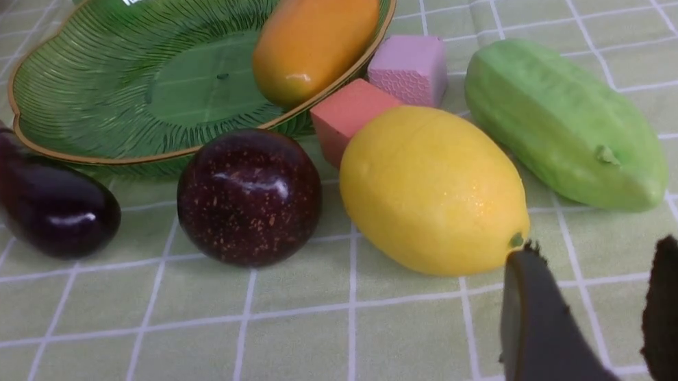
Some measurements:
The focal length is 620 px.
The yellow toy lemon or the pink foam cube at (409, 63): which one is farther away from the camera?
A) the pink foam cube
B) the yellow toy lemon
=> A
What distance separates the light green gourd from the camera?
A) 4 centimetres
B) 8 centimetres
C) 28 centimetres
D) 15 centimetres
=> C
Find the depth of the green plate.
A) 25 centimetres
B) 78 centimetres
C) 138 centimetres
D) 44 centimetres
=> D
The light green gourd width?
A) 15 centimetres
B) 5 centimetres
C) 9 centimetres
D) 26 centimetres
=> B
